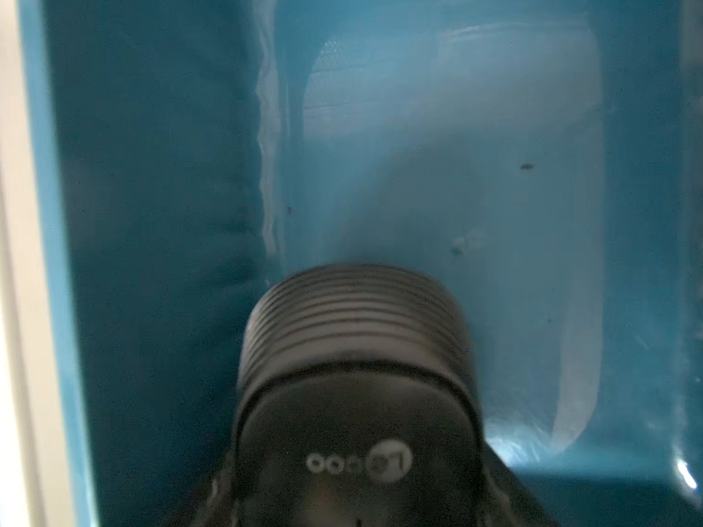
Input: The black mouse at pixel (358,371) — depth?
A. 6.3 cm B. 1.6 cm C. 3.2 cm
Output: A.
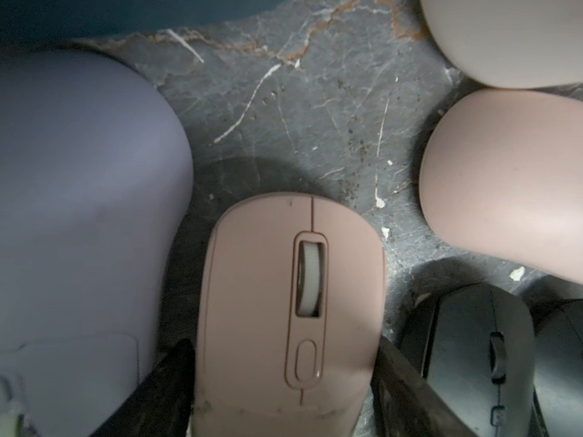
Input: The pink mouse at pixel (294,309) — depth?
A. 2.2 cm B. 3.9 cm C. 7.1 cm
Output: C.
